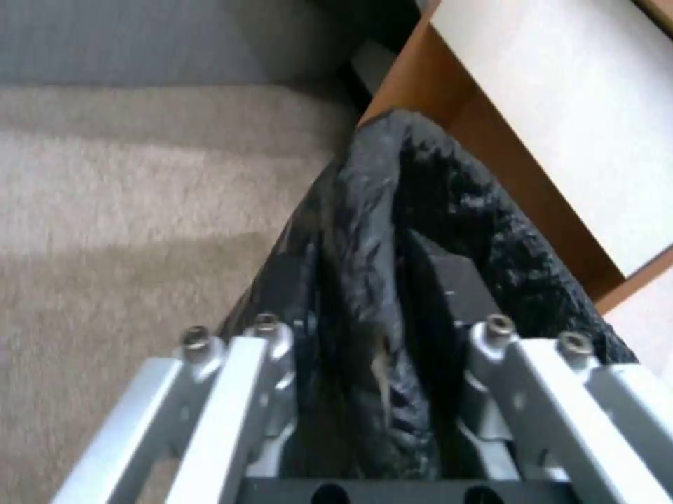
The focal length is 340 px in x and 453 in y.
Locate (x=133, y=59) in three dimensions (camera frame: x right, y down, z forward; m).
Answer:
(-0.251, -0.181, 0.416)

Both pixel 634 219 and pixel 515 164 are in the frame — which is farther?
pixel 515 164

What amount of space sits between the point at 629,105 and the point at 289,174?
451 millimetres

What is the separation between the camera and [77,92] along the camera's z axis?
39.3cm

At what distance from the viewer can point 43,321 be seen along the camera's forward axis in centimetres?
27.1

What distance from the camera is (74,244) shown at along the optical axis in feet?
1.03

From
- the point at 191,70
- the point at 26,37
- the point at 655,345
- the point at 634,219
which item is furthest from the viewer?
the point at 655,345

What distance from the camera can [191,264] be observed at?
37.8 centimetres

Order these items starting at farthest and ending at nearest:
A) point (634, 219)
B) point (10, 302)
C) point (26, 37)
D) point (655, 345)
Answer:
point (655, 345), point (634, 219), point (26, 37), point (10, 302)

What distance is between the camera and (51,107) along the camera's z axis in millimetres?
365

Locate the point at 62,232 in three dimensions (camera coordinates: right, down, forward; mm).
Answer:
(-255, -17, 313)

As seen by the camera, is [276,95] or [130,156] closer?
[130,156]

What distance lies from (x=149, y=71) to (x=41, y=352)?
301mm

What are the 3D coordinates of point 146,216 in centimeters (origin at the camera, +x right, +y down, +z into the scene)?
(-21.1, -3.3, 37.4)

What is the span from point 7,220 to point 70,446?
0.529ft

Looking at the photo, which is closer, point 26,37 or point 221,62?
point 26,37

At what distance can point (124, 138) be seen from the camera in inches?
15.95

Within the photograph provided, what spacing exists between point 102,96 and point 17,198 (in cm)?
15.2

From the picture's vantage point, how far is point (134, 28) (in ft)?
1.28

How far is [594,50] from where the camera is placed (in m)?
0.39

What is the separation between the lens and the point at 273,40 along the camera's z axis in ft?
1.91

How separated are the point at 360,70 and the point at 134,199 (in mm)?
667

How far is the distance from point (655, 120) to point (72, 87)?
0.65 metres
